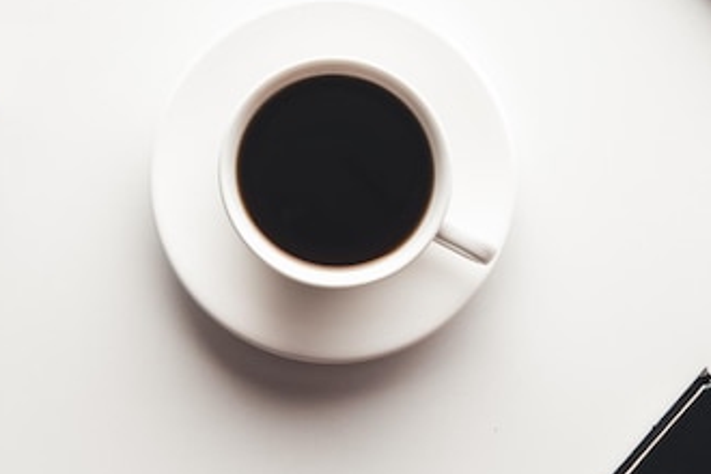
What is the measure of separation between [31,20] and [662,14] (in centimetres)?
40

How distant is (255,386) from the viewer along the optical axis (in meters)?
0.71

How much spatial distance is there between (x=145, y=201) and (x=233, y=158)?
0.39ft

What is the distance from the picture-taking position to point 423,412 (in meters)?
0.72

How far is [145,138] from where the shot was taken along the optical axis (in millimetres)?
706

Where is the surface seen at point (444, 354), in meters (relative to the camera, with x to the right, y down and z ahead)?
(0.06, 0.07, 0.72)

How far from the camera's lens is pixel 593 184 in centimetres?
72

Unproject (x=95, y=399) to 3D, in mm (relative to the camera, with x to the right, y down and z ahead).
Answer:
(-165, 103, 714)

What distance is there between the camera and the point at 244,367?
0.71m

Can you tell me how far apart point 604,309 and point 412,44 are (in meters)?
0.21

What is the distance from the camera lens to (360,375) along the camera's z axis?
71 centimetres

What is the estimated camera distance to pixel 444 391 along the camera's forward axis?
2.35 feet

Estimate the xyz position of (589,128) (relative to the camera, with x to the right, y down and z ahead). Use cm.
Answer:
(15, -7, 72)

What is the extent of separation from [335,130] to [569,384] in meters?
0.23

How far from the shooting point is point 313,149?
2.10ft

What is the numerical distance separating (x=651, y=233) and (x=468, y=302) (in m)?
0.13

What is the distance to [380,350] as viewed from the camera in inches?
26.2

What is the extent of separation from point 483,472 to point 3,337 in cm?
32
